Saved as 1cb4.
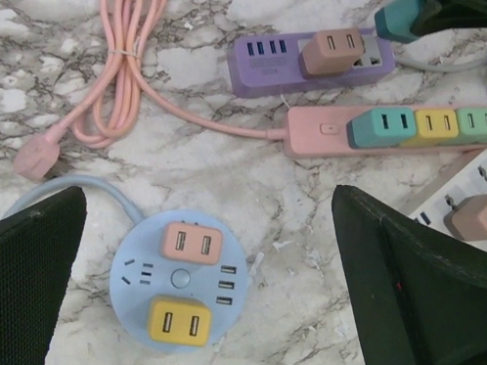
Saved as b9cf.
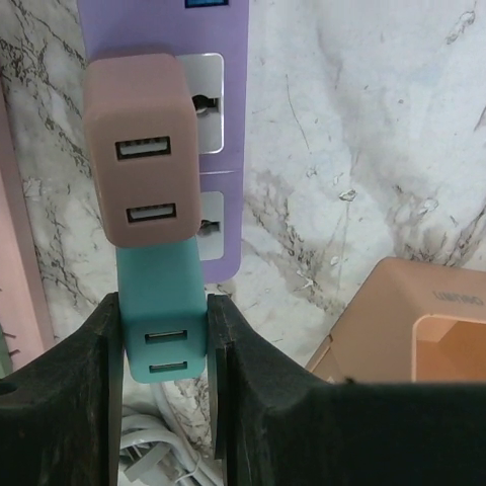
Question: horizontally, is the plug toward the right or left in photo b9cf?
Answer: left

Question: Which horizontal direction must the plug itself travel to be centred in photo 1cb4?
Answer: left

